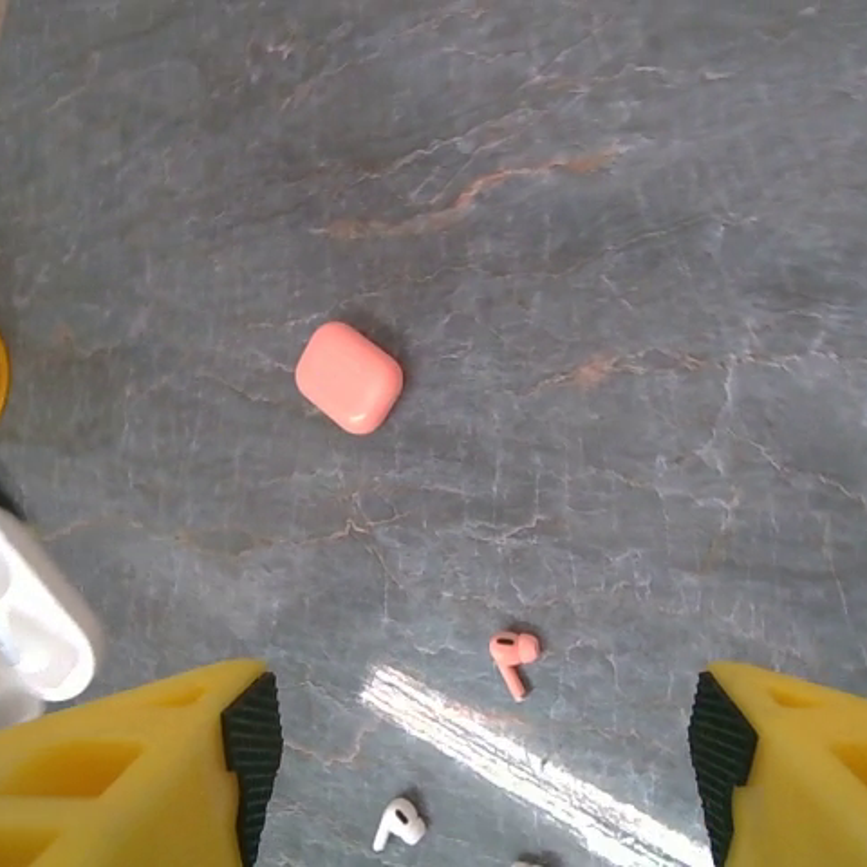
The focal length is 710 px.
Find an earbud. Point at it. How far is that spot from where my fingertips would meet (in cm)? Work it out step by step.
Where the fingertips would meet: at (485, 693), depth ≈ 9.3 cm
Earbud: at (513, 649), depth ≈ 32.2 cm
Ahead = object depth - fingertip depth = 32.2 - 9.3 = 22.9 cm
Right of the fingertips ≈ 1.4 cm
Down from the fingertips ≈ 6.6 cm
Distance = √(ahead² + right² + down²) = √(22.9² + 1.4² + 6.6²) = 23.9 cm
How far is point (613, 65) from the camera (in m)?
0.331
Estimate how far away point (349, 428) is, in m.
0.363
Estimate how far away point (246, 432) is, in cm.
41.2
